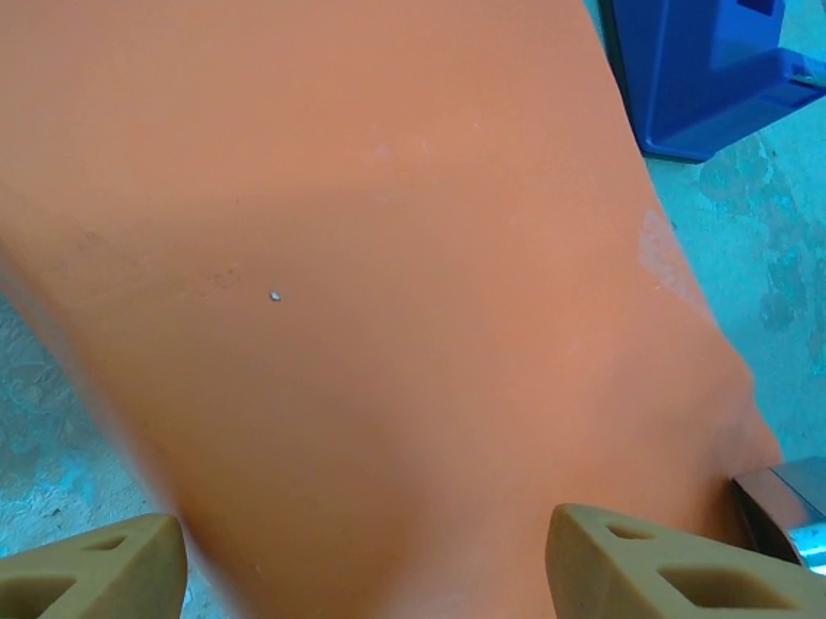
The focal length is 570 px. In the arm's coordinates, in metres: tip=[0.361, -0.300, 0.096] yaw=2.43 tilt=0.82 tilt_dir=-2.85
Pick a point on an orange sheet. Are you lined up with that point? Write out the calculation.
Orange sheet: pixel (489, 345)
Going straight down, the gripper lands at: (334, 526)
Offset right in the picture ≈ 0.036 m
Offset up in the picture ≈ 0.036 m
Picture right, in the arm's axes = (cos(yaw), sin(yaw)) = (cos(2.43), sin(2.43)) = (-0.757, 0.653)
Picture up, in the arm's axes = (-sin(yaw), cos(yaw)) = (-0.653, -0.757)
Move = offset right × picture right + offset up × picture up = 0.036 × (-0.757, 0.653) + 0.036 × (-0.653, -0.757) = (-0.051, -0.004) m
New position = tip + move = (0.361, -0.300) + (-0.051, -0.004) = (0.310, -0.304) m
Length of the move = √((-0.051)² + (-0.004)²) = 0.051 m
Lined up (within 0.02 m)? 0.051 ≥ 0.02, so no
